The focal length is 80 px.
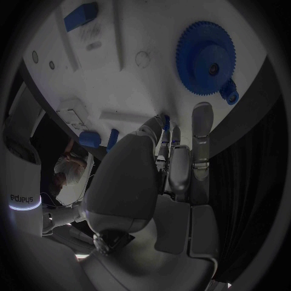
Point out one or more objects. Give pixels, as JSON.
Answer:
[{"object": "blue toothed gear", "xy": [205, 58]}]

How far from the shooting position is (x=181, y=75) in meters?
0.07

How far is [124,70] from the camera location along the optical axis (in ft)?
0.26

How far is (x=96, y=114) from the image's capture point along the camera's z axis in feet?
0.48

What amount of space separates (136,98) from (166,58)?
0.197 feet

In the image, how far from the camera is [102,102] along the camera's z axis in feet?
0.40

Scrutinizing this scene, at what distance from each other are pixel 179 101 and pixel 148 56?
6.2 cm

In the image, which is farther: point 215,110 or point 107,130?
point 107,130

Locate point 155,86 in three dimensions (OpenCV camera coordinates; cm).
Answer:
(1.1, -5.8, 9.3)

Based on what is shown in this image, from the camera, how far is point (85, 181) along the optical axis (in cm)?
111.1

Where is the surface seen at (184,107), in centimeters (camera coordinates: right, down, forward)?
(5.4, -4.5, 10.7)

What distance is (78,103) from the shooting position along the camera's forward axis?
0.11 metres

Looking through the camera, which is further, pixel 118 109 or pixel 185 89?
pixel 118 109

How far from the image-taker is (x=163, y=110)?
0.397ft

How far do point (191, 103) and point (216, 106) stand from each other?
4.1cm

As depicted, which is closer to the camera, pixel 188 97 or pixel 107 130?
pixel 188 97

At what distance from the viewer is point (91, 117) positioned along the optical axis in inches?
6.03

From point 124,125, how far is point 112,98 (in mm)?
42
